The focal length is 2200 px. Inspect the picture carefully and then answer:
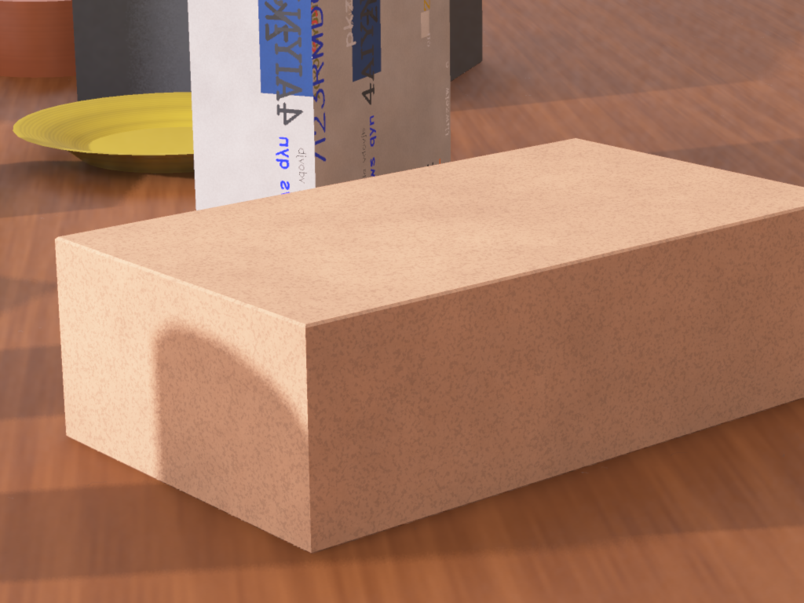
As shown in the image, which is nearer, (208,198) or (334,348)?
(334,348)

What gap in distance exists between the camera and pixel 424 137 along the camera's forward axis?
1.035 m

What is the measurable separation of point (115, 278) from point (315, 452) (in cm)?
10.4

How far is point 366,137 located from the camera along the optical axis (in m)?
0.978

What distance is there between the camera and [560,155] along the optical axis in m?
0.822

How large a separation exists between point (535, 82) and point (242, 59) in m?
0.442

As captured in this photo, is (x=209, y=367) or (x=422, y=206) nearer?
(x=209, y=367)

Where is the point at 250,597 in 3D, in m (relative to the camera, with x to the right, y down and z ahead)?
(-0.041, 0.081, 0.603)

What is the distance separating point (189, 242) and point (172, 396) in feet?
0.185

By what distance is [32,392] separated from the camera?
2.553ft

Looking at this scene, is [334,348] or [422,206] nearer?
[334,348]

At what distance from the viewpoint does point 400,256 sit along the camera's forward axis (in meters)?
0.683

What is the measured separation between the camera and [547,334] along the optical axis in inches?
26.52

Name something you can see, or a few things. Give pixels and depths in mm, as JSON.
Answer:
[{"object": "box", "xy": [431, 332], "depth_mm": 643}]

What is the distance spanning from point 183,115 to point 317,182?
0.982 ft

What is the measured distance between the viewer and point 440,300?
0.642 meters

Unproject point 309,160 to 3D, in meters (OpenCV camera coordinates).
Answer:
(-0.039, -0.060, 0.936)

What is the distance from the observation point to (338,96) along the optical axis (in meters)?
0.949
